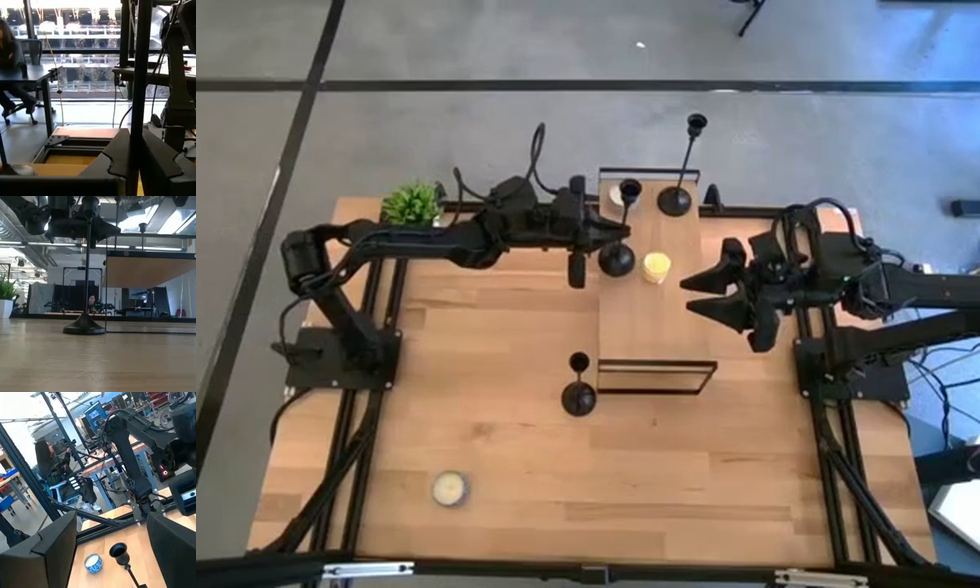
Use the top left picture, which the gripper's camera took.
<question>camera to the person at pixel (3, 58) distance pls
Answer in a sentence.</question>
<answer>I'd estimate 2.29 metres.</answer>
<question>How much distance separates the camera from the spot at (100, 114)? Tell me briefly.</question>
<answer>Looks like 2.84 metres.</answer>
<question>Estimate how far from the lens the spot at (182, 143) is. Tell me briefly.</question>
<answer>About 0.52 metres.</answer>
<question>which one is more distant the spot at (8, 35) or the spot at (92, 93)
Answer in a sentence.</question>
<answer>I'd go with the spot at (92, 93).</answer>
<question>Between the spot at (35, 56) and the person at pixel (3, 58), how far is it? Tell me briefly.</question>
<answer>Roughly 0.66 metres.</answer>
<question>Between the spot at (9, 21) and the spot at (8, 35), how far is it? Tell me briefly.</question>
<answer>Somewhere around 1.01 metres.</answer>
